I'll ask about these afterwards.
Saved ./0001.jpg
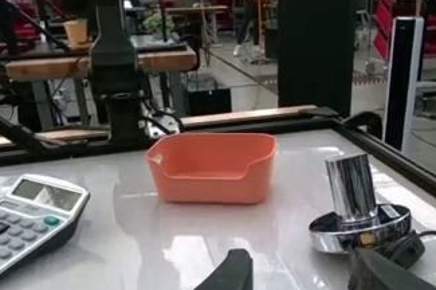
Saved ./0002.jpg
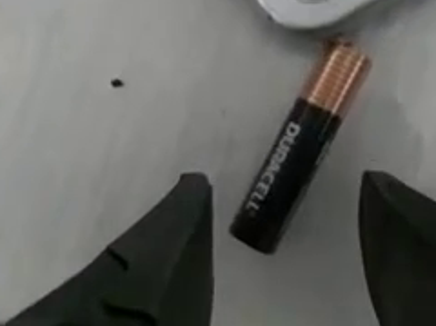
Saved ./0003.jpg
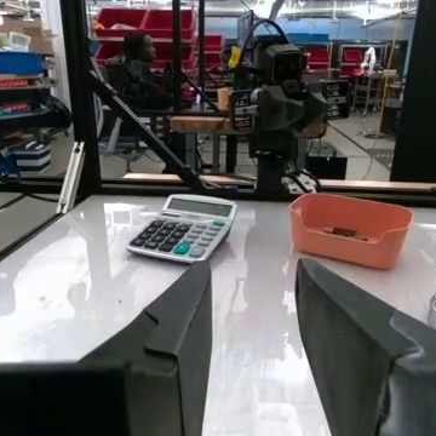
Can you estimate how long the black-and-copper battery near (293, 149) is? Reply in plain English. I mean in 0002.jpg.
The longest measurement of the black-and-copper battery near (293, 149) is around 44 mm.
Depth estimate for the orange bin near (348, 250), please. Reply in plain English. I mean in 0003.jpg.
The camera sees the orange bin near (348, 250) at a depth of 513 mm.
